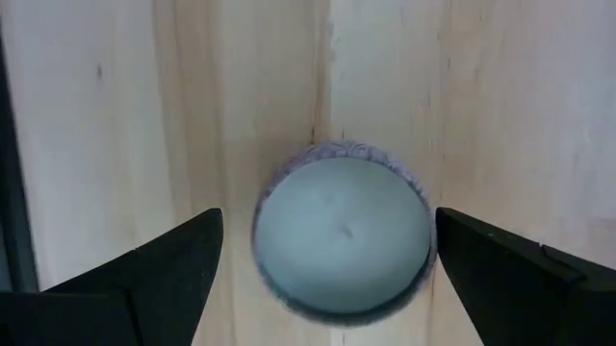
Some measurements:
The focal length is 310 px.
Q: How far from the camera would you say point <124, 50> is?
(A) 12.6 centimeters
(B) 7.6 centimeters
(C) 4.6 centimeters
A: A
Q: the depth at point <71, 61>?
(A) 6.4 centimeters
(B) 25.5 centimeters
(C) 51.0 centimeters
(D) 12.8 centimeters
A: D
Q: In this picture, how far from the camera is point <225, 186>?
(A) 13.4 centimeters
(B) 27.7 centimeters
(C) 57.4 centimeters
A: A
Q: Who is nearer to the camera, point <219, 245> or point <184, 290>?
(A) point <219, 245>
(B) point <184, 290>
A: B
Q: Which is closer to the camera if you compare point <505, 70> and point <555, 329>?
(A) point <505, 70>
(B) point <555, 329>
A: B
